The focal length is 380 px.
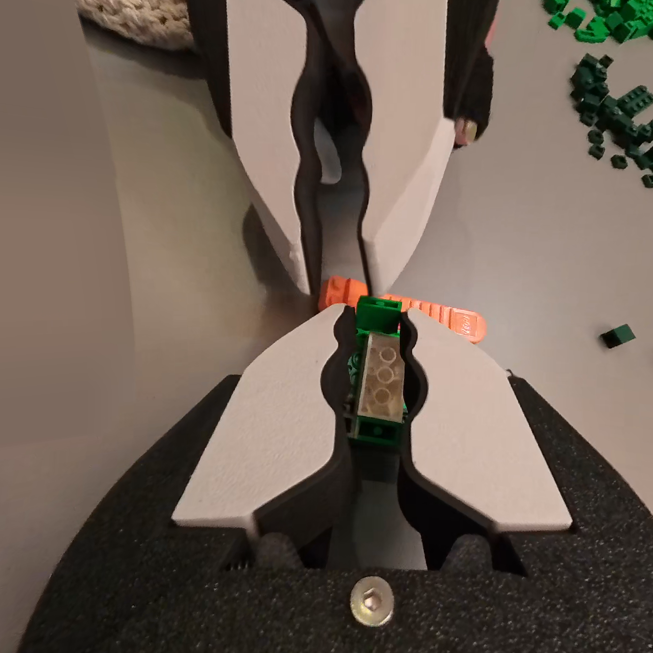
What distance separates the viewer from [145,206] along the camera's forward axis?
0.169 m

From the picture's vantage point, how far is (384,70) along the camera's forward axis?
109mm

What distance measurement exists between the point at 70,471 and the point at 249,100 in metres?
0.130

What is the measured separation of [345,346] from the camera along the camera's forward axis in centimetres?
12.5

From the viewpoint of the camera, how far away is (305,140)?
0.414 ft

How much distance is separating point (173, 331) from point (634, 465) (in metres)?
0.199

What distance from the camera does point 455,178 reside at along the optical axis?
19.4 cm

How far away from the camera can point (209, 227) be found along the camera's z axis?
168mm

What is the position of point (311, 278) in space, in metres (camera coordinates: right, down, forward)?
(-0.004, -0.016, 0.131)

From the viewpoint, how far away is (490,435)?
0.241ft

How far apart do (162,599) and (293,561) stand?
0.059 feet

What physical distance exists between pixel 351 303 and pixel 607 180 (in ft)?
0.605

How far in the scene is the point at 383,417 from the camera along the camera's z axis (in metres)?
0.125

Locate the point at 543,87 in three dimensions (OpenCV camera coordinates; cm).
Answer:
(14.0, -15.2, 23.1)

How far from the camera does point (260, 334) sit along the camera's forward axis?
0.153 metres

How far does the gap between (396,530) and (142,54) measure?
0.240 metres

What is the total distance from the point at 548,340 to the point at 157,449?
0.163 metres

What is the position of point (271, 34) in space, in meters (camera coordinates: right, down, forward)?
(-0.015, -0.087, 0.120)
